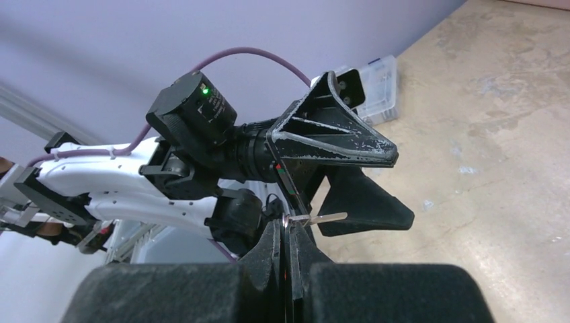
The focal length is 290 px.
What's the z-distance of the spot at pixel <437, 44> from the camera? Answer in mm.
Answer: approx. 565 mm
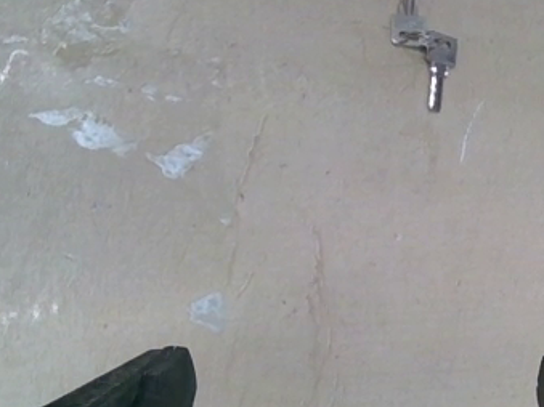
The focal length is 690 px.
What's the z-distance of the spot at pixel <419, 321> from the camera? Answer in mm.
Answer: approx. 332 mm
